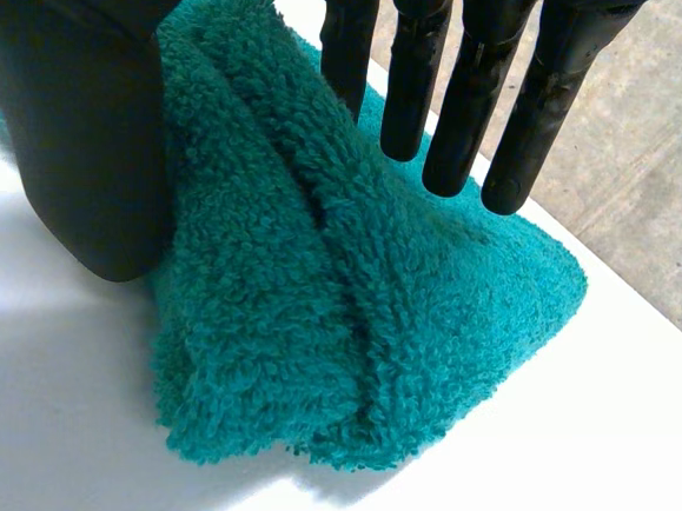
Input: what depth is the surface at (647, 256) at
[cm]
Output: roughly 57.0cm
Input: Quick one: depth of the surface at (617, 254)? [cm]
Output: roughly 58.9cm
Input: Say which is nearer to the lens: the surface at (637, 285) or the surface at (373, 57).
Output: the surface at (637, 285)
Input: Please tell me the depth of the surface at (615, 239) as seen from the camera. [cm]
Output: roughly 59.1cm
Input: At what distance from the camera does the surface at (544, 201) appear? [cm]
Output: roughly 64.3cm
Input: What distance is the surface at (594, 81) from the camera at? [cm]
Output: roughly 60.2cm
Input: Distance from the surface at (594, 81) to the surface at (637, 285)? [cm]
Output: roughly 27.1cm
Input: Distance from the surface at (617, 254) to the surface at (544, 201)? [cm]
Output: roughly 11.5cm
